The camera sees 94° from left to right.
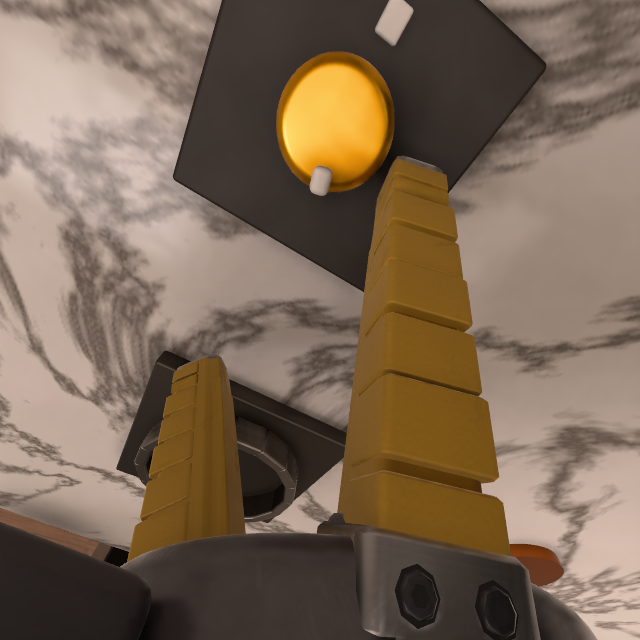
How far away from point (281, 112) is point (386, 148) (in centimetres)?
3.3

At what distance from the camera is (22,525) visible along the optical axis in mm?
2299

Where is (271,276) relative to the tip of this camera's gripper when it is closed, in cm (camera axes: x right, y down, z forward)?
(-3.5, -3.3, 1.2)

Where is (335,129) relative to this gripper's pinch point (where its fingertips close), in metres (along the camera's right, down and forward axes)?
(-0.005, -0.067, -0.053)

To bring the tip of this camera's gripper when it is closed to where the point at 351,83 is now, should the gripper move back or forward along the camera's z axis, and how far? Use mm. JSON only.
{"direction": "back", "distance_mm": 59}

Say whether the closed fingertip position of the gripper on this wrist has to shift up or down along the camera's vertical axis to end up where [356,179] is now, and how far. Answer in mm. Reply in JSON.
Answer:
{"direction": "up", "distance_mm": 55}

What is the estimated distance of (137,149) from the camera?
0.126m

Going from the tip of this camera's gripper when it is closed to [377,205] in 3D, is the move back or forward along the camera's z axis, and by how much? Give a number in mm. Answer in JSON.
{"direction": "back", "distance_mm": 45}

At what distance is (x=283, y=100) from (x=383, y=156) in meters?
0.033

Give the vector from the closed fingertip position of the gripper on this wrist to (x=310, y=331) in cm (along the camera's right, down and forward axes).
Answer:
(-1.5, -0.4, 2.8)

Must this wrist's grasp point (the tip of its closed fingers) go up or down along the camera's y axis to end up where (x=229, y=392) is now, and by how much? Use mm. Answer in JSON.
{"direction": "down", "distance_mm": 22}

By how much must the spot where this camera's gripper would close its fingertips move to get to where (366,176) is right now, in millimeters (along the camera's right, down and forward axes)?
(5, -56, -46)

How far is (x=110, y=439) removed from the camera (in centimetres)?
24.1

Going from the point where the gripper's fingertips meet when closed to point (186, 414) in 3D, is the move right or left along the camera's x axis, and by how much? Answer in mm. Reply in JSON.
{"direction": "left", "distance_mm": 60}

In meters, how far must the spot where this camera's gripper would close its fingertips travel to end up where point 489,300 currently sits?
0.079

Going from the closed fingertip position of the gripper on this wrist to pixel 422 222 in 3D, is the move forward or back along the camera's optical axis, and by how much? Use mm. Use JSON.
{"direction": "back", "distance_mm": 70}

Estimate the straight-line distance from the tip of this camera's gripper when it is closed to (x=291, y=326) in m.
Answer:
0.038

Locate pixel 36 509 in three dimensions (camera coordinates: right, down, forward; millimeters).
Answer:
(-307, 205, 323)

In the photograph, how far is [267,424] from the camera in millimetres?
197

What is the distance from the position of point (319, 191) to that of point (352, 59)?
3.4 cm
